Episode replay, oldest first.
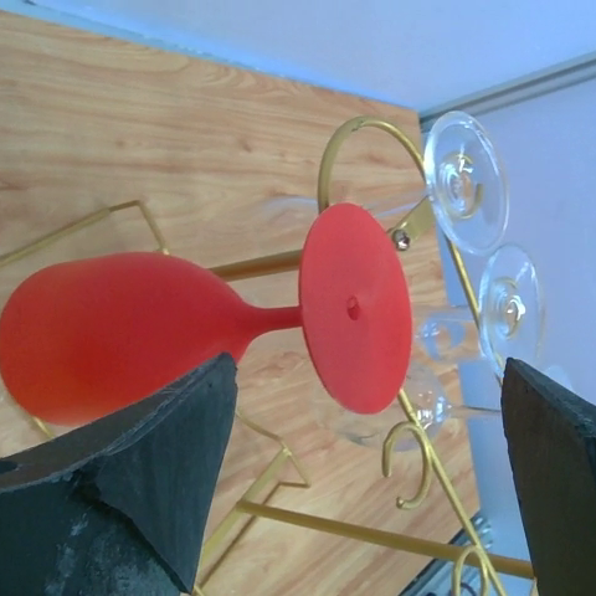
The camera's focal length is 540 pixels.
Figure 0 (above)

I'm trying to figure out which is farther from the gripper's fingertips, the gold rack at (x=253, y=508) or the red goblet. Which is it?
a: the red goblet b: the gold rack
b
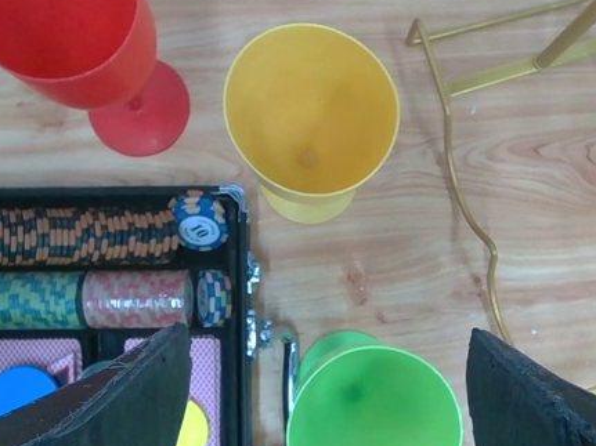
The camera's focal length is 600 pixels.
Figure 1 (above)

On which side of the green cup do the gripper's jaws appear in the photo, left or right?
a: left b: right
a
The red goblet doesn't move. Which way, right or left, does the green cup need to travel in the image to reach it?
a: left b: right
a
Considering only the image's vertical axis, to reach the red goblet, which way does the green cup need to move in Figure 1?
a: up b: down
a
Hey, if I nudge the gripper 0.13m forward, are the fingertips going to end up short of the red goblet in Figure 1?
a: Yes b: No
a
